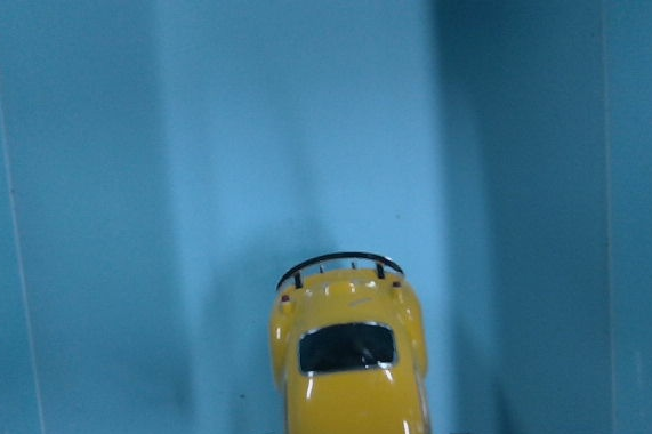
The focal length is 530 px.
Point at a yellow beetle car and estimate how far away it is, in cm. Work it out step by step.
Pixel: (348, 347)
Opposite edges: (286, 410), (425, 396)
Apparent span = sqrt((425 - 286)^2 + (410 - 396)^2) = 140 px
Physical span: about 3.7 cm
Depth = focal length * physical span / apparent span = 530 * 3.7 / 140 = 14.0 cm
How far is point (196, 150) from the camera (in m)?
0.194
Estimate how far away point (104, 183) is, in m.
0.195
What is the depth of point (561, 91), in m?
0.190
